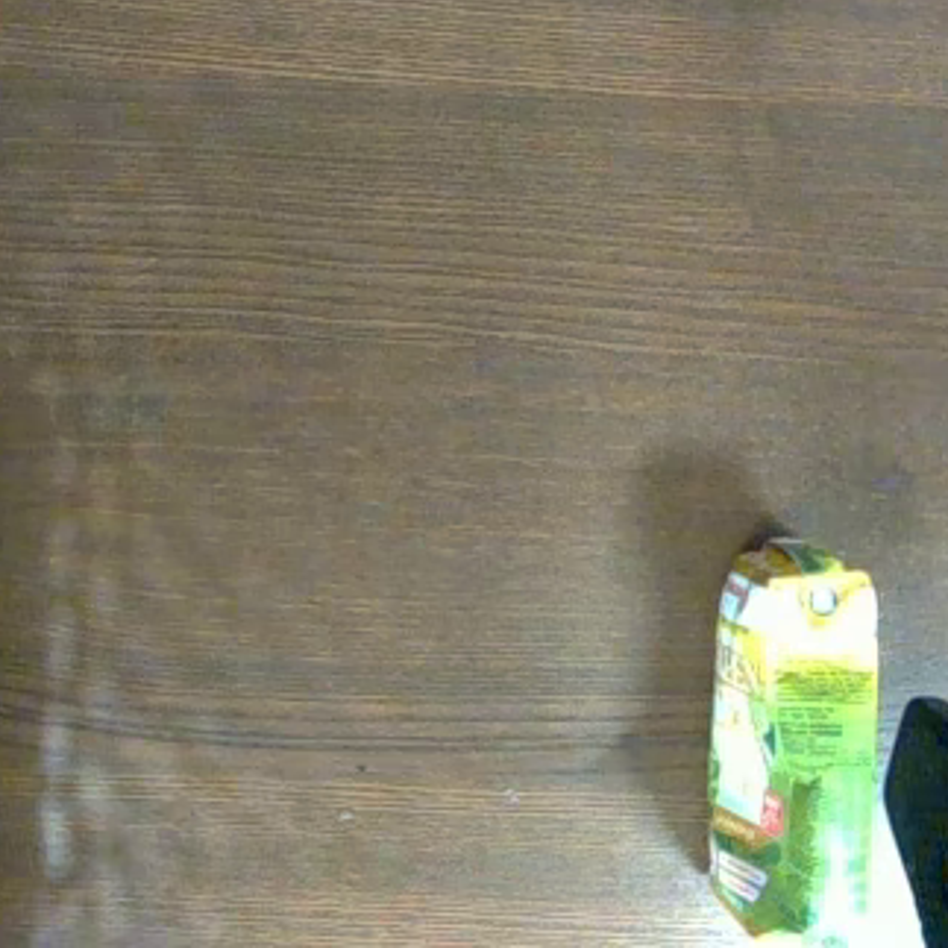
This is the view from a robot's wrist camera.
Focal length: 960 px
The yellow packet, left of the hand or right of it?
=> Right.
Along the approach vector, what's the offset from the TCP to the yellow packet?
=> About 7.1 inches.
